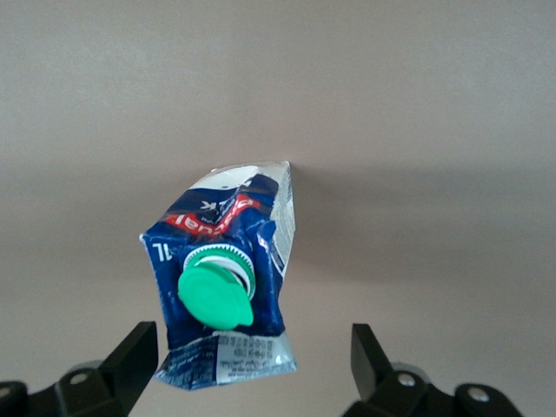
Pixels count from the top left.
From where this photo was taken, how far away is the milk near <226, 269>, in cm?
13.0 cm
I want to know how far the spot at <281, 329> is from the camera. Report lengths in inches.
5.8 in
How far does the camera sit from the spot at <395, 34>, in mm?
283 mm
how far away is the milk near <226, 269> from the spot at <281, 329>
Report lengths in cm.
4.0 cm
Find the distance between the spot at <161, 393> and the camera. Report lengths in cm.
39.9 cm
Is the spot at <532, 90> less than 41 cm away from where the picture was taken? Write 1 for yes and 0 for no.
1
